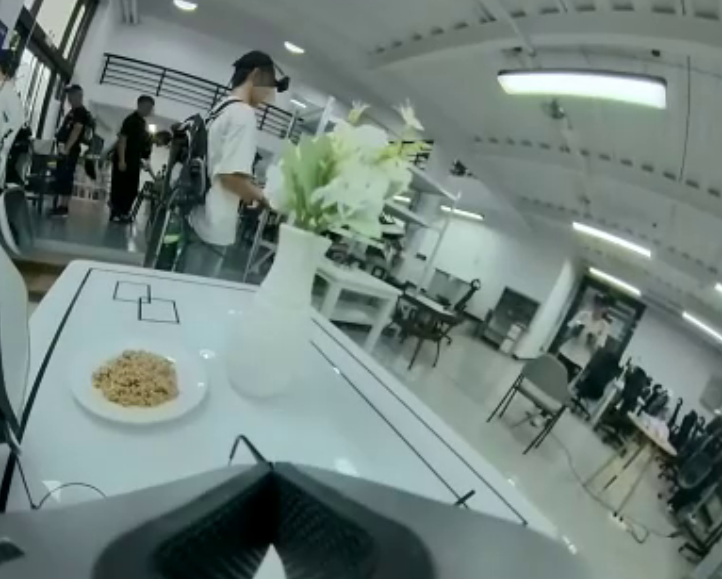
### the depth at pixel (462, 478)? Tell me briefly.
About 0.33 m from the camera.

### what depth is pixel (428, 363) at
Tell me briefly.
3.47 m, roughly.

### Guess how far pixel (217, 370) is from the lens. Tell me briefly.
About 0.33 m.

### What is the depth value of pixel (217, 417)? Tell me briefly.
Maybe 0.25 m.

### delta depth pixel (462, 383) vs pixel (451, 404)? Answer in a sentence.
Pixel (462, 383) is 0.64 m farther back.

